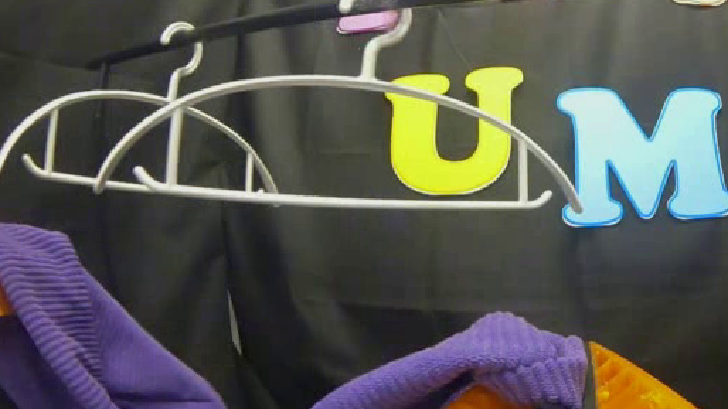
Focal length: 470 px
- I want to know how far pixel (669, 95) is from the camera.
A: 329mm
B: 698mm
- B
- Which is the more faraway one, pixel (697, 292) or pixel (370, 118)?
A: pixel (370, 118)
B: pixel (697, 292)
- A
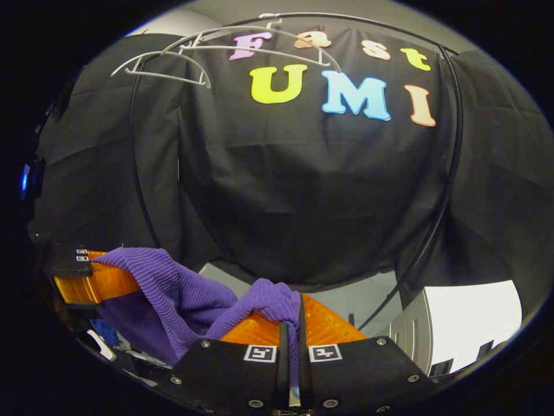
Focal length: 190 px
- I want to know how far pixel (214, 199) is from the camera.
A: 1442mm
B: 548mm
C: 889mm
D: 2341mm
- C
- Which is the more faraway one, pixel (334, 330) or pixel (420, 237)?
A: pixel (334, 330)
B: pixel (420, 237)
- B
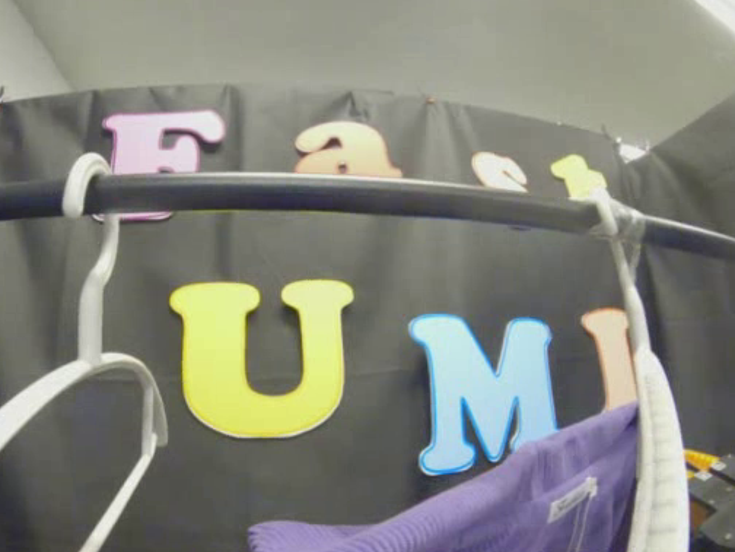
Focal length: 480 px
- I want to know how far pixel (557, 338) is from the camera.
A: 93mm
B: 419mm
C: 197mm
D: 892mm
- D
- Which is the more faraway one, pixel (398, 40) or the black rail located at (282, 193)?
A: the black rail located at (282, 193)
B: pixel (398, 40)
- B
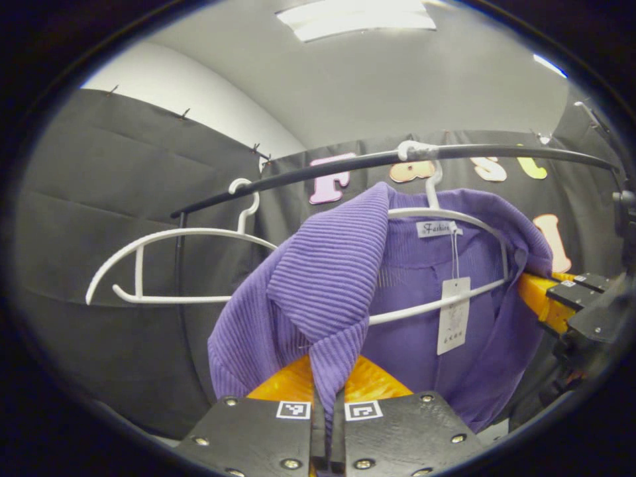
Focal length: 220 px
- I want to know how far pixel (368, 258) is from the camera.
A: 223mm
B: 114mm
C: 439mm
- B
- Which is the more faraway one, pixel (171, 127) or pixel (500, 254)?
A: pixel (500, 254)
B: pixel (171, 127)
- B
